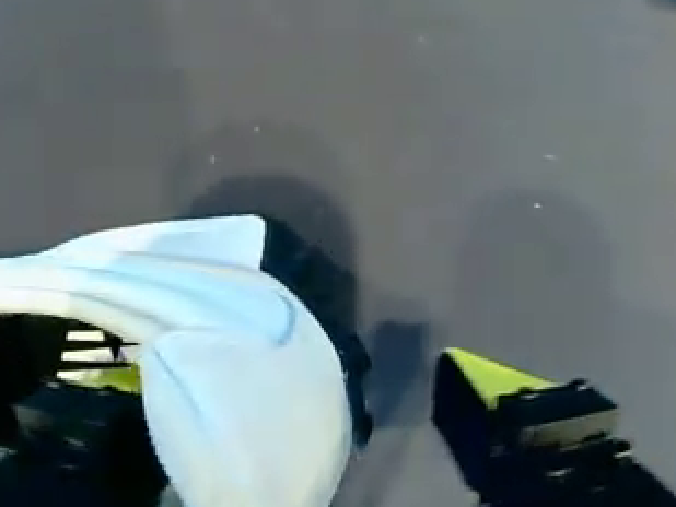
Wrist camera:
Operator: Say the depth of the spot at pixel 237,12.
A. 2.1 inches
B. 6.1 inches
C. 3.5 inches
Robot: B
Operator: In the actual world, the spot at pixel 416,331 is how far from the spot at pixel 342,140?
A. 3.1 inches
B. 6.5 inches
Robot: A
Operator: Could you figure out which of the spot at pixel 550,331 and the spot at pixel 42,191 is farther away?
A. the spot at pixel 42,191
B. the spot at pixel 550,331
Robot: B
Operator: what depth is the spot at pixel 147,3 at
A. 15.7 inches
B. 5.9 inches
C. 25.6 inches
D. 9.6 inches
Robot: B
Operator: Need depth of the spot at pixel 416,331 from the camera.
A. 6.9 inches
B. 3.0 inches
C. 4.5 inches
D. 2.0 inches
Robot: A
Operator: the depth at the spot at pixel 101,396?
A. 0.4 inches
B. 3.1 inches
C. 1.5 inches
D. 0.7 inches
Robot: B
